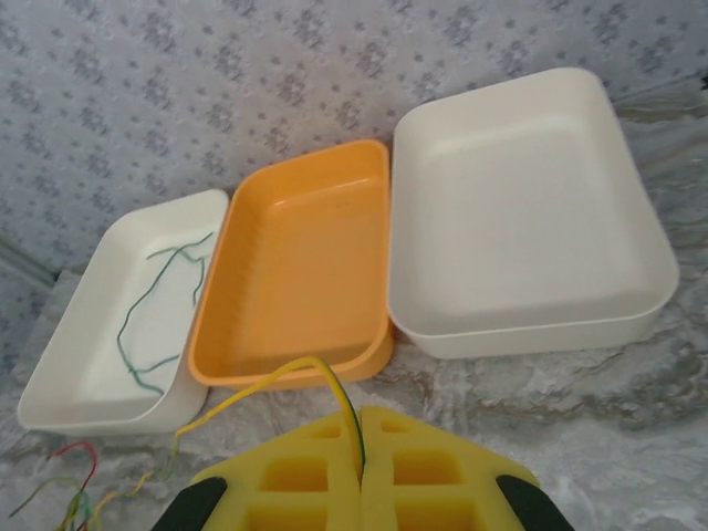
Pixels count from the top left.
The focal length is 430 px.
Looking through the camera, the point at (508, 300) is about 47 centimeters away.
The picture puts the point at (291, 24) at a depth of 52 centimeters.
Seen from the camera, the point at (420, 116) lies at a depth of 60 centimeters.
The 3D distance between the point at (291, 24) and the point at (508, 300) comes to 42 centimeters.
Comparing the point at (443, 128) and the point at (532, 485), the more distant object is the point at (443, 128).
